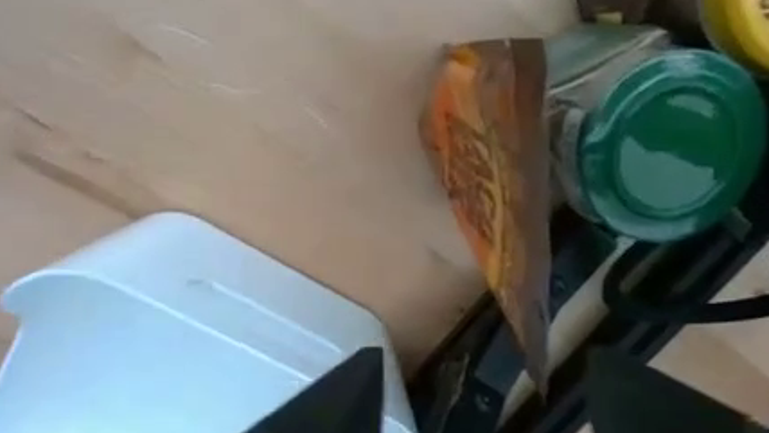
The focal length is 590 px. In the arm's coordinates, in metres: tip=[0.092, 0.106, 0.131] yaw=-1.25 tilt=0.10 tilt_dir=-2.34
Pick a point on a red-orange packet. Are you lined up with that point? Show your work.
Red-orange packet: at (491, 175)
Where the gripper would land: (461, 219)
Gap right in the image ≈ 0.006 m
Gap up in the image ≈ 0.020 m
Image right, in the arm's axes = (cos(yaw), sin(yaw)) = (cos(-1.25), sin(-1.25)) = (0.315, -0.949)
Image up, in the arm's axes = (-sin(yaw), cos(yaw)) = (0.949, 0.315)
Move = gap right × image right + gap up × image up = 0.006 × (0.315, -0.949) + 0.020 × (0.949, 0.315) = (0.021, 0.001) m
New position = tip + move = (0.092, 0.106) + (0.021, 0.001) = (0.113, 0.107) m
Distance to move = √(0.021² + 0.001²) = 0.021 m
Lined up (within 0.02 m)? 0.021 ≥ 0.02, so no
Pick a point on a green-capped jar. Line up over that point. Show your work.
Green-capped jar: at (667, 139)
Where the gripper would land: (461, 219)
Gap right in the image ≈ 0.041 m
Gap up in the image ≈ 0.035 m
Image right, in the arm's axes = (cos(yaw), sin(yaw)) = (cos(-1.25), sin(-1.25)) = (0.315, -0.949)
Image up, in the arm's axes = (-sin(yaw), cos(yaw)) = (0.949, 0.315)
Move = gap right × image right + gap up × image up = 0.041 × (0.315, -0.949) + 0.035 × (0.949, 0.315) = (0.046, -0.028) m
New position = tip + move = (0.092, 0.106) + (0.046, -0.028) = (0.138, 0.078) m
Distance to move = √(0.046² + (-0.028)²) = 0.054 m
Lined up before moving (within 0.02 m)? 0.054 ≥ 0.02, so no
